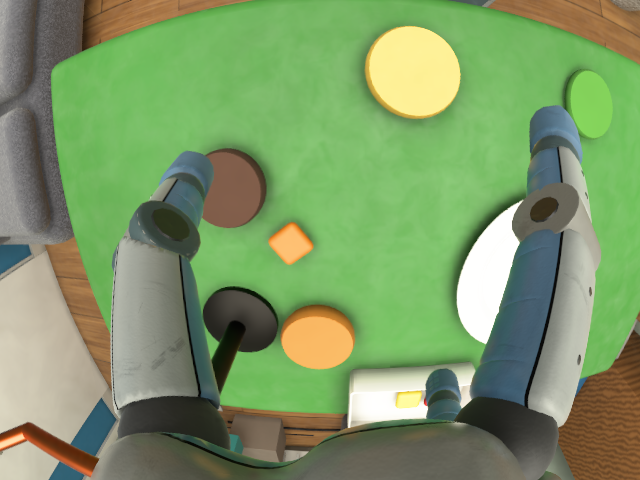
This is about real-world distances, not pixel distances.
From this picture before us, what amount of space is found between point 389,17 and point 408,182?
20.5cm

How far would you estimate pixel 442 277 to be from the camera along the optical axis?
1.335 feet

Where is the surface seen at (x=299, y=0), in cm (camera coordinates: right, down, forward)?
(-2.4, -28.2, 28.3)

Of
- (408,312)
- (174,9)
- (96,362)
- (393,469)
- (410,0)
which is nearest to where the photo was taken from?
(393,469)

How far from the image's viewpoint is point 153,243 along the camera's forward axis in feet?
0.226

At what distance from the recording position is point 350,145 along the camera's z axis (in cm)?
34.8

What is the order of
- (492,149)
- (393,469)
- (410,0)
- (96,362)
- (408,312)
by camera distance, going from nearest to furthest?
(393,469) → (410,0) → (492,149) → (408,312) → (96,362)

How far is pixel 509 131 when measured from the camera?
0.324 m

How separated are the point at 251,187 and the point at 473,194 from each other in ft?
0.914

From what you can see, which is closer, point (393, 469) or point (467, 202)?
point (393, 469)

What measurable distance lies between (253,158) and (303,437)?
2.097 m

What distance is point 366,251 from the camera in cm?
39.8

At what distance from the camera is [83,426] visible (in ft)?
4.867

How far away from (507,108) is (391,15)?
0.183 metres

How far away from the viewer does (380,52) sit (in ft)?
0.920

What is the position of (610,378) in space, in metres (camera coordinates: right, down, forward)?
(1.687, 0.805, 1.071)

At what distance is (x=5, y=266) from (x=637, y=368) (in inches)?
145.84

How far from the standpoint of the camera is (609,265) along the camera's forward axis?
0.382m

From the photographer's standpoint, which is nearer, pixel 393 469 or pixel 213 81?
pixel 393 469

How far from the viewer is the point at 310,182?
36.8 cm

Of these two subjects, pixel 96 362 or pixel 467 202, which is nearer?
pixel 467 202

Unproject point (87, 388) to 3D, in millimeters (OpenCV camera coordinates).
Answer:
(-1707, 1091, 1606)

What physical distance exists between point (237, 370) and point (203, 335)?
0.503m
